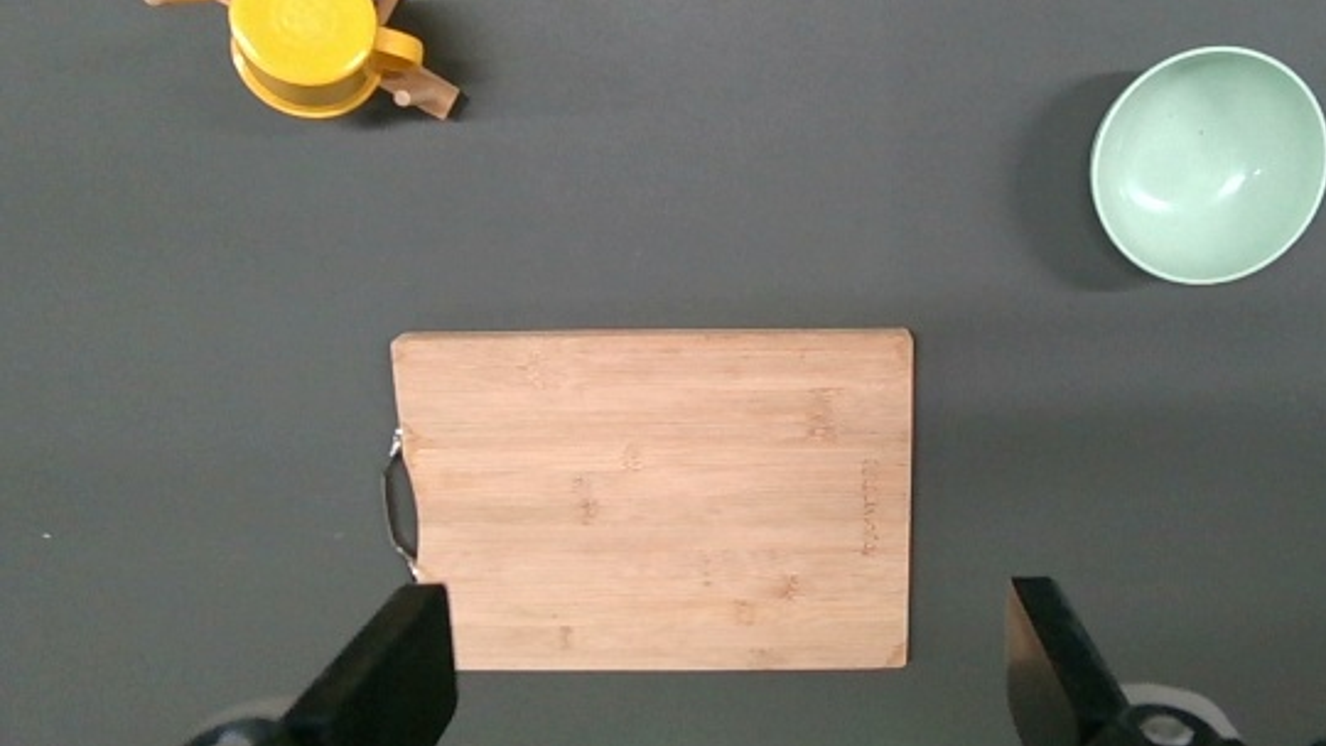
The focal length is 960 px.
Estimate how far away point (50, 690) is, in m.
0.671
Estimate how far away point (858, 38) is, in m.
0.572
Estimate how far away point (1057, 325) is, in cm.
61.1
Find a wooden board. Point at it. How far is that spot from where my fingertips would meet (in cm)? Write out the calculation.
Where the fingertips would meet: at (733, 642), depth ~ 16.4 cm
Wooden board: at (651, 499), depth ~ 62.4 cm
Forward = object depth - fingertip depth = 62.4 - 16.4 = 46.0 cm
Right of the fingertips ~ -8.2 cm
Down from the fingertips ~ 8.0 cm
Total distance = sqrt(forward**2 + right**2 + down**2) = sqrt(46.0**2 + (-8.2)**2 + 8.0**2) = 47.4 cm
